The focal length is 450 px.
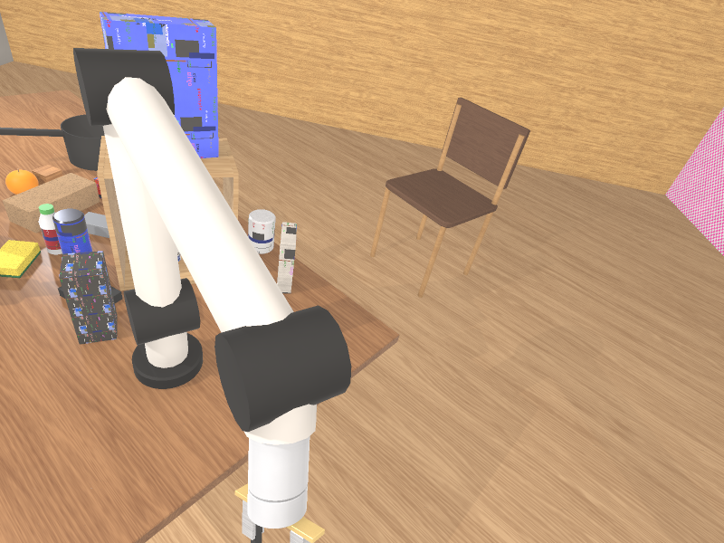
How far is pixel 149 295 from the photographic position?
31.66 inches

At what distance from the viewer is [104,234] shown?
1242 millimetres

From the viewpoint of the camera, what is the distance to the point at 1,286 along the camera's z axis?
1.05 metres

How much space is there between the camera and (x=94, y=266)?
2.907 ft

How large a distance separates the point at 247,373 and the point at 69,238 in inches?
36.70

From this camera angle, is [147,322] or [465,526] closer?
[147,322]

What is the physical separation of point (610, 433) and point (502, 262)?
1.13m

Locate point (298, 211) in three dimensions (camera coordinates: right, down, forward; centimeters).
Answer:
(-38.9, -36.7, 276.1)

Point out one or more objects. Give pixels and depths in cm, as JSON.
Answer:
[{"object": "box", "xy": [89, 296], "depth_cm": 89.6}, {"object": "can", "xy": [71, 231], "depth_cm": 109.6}, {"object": "sponge", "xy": [17, 257], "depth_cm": 108.5}]

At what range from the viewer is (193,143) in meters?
1.01

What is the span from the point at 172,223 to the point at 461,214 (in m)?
1.74

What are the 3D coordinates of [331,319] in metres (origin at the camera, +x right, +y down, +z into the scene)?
(-0.032, 0.052, 0.483)

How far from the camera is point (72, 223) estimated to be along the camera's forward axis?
1087 mm

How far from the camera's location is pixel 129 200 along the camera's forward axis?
2.355ft

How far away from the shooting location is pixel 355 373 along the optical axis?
41.58 inches

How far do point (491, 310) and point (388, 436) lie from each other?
97.6 cm

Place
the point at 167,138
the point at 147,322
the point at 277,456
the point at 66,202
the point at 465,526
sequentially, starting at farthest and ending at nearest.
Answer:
1. the point at 465,526
2. the point at 66,202
3. the point at 147,322
4. the point at 167,138
5. the point at 277,456

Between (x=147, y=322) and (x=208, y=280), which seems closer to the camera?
(x=208, y=280)
